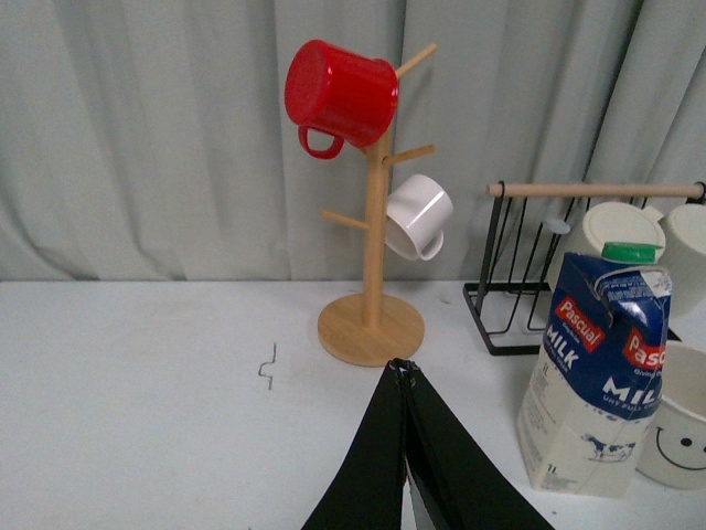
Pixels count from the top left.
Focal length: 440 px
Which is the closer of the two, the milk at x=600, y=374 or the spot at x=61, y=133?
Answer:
milk at x=600, y=374
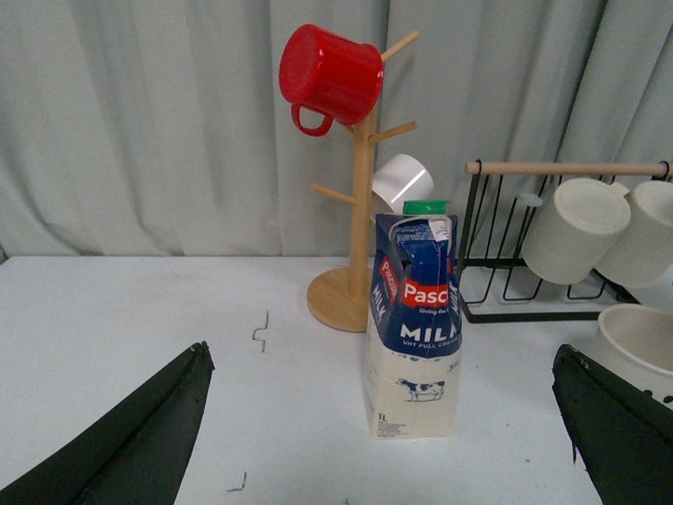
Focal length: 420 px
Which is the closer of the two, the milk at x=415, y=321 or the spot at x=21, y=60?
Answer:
milk at x=415, y=321
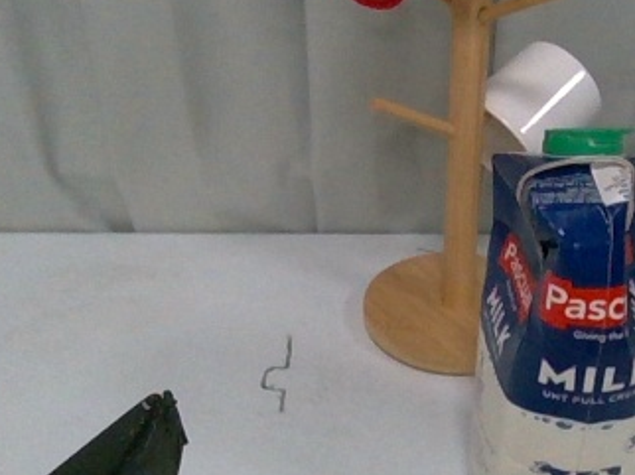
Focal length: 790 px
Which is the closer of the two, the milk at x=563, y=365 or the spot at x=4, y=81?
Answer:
milk at x=563, y=365
